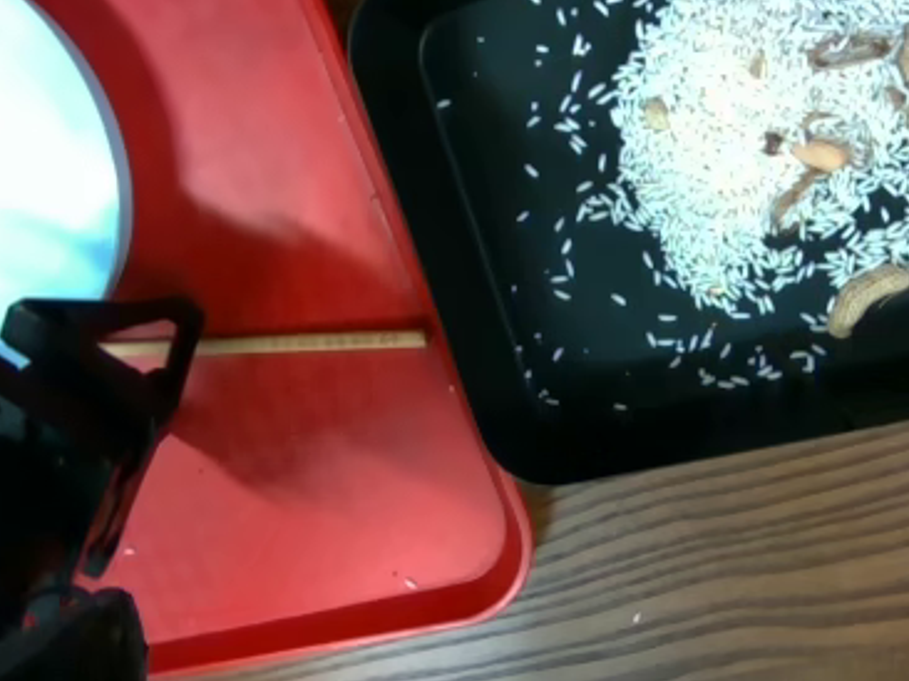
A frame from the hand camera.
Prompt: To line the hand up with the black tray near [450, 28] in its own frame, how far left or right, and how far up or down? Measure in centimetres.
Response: You'd move 3.0 cm to the left and 5.1 cm up.

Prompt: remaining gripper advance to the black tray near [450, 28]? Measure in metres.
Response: Looks like 0.244 m.

